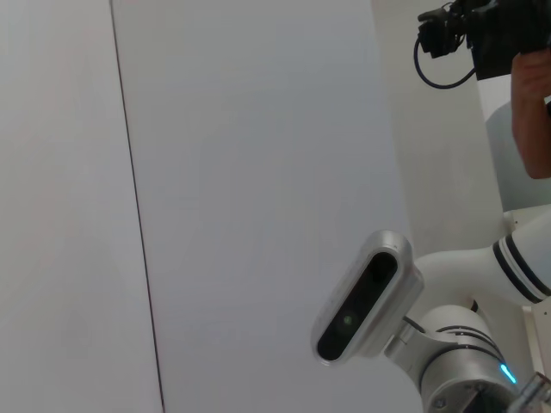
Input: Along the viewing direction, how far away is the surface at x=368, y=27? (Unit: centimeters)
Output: Its depth is about 75.5cm.
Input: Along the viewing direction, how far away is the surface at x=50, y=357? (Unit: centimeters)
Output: Its depth is about 51.9cm.
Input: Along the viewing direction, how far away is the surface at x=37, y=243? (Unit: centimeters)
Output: Its depth is about 53.3cm.
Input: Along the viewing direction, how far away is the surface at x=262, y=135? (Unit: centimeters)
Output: Its depth is about 75.9cm.
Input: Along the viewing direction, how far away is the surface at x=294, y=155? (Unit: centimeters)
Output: Its depth is about 75.0cm.
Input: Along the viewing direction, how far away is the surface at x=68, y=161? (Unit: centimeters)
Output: Its depth is about 61.9cm.
